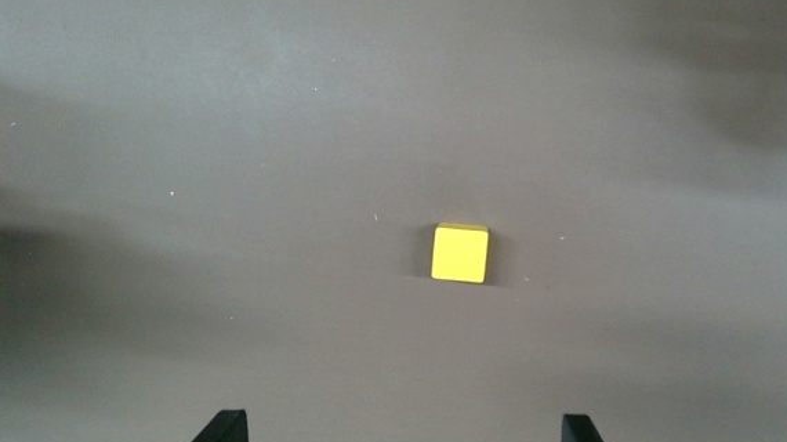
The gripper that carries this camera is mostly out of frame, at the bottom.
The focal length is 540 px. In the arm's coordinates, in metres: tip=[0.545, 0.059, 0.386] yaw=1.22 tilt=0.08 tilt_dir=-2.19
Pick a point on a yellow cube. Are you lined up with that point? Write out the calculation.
Yellow cube: pixel (461, 243)
Spot straight below the gripper: (460, 261)
Offset right in the image ≈ 0.001 m
Offset up in the image ≈ 0.017 m
Image right, in the arm's axes = (cos(yaw), sin(yaw)) = (cos(1.22), sin(1.22)) = (0.344, 0.939)
Image up, in the arm's axes = (-sin(yaw), cos(yaw)) = (-0.939, 0.344)
Move = offset right × image right + offset up × image up = 0.001 × (0.344, 0.939) + 0.017 × (-0.939, 0.344) = (-0.016, 0.007) m
Target = tip + move = (0.545, 0.059) + (-0.016, 0.007) = (0.529, 0.066) m
Length of the move = √((-0.016)² + 0.007²) = 0.017 m
Lined up (within 0.02 m)? 0.017 < 0.02, so yes
